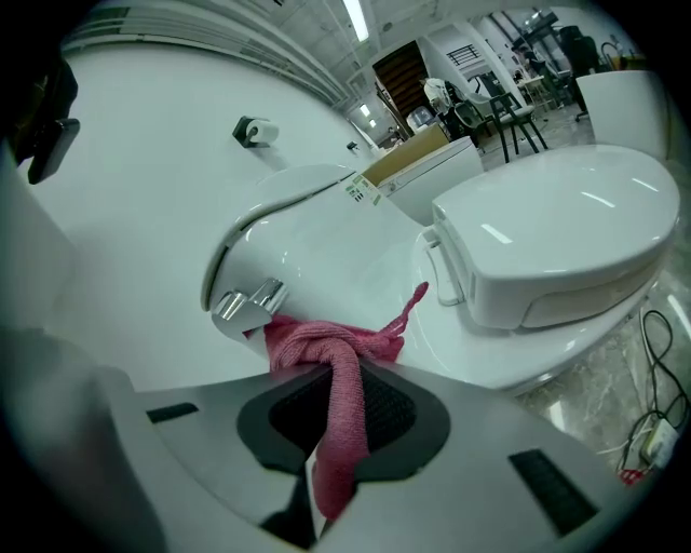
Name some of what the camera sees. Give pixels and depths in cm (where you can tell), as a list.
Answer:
- bunched pink cloth [321,347]: 10.1 cm
- glossy white toilet [323,243]

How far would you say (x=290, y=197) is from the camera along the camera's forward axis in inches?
5.71

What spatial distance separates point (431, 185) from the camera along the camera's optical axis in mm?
781

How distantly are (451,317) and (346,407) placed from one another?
0.550 feet

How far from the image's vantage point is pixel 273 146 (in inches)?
25.02

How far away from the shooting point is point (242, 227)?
0.311 feet

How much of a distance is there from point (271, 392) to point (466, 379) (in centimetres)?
16.7

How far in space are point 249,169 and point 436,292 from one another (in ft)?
2.287

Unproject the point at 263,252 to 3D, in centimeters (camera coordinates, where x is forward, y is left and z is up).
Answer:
(10.0, 5.5, 1.7)

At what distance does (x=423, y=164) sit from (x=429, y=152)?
402 mm

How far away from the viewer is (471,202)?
7.71 inches

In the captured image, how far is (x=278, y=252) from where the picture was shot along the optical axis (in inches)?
4.13

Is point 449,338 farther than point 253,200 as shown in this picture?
Yes

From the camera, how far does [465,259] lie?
0.491ft

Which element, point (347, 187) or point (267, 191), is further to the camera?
point (347, 187)

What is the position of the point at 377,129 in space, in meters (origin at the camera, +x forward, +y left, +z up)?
(3.637, -0.864, 4.236)

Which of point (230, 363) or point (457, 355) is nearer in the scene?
point (457, 355)

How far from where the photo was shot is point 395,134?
358.6cm
